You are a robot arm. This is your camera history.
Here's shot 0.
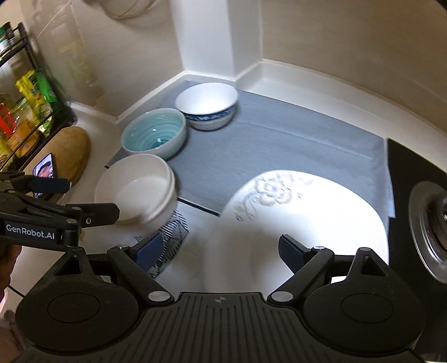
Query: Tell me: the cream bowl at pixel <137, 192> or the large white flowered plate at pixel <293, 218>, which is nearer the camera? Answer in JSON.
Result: {"answer": "large white flowered plate"}
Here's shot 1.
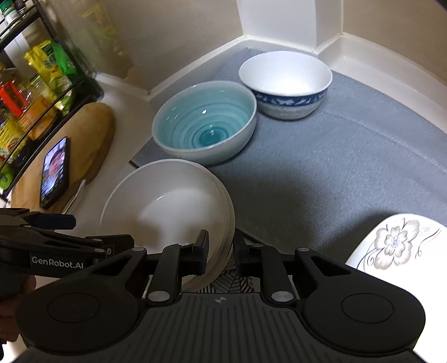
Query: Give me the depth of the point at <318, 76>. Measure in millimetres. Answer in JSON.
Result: {"answer_mm": 234}
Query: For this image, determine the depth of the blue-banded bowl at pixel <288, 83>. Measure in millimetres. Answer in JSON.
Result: {"answer_mm": 271}
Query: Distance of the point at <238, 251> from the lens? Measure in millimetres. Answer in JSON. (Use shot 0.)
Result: {"answer_mm": 225}
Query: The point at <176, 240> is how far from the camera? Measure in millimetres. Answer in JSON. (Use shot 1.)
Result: {"answer_mm": 173}
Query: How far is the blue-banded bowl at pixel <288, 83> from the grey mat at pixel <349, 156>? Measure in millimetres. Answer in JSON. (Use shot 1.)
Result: {"answer_mm": 135}
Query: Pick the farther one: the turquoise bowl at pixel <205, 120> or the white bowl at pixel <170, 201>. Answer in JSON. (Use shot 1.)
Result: {"answer": "turquoise bowl"}
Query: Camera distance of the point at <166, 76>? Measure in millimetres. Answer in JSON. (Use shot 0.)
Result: {"answer_mm": 460}
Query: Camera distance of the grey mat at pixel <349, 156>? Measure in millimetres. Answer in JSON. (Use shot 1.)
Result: {"answer_mm": 228}
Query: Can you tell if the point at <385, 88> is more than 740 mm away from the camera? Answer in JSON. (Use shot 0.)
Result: {"answer": false}
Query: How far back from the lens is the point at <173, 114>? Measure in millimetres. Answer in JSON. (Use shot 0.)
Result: {"answer_mm": 379}
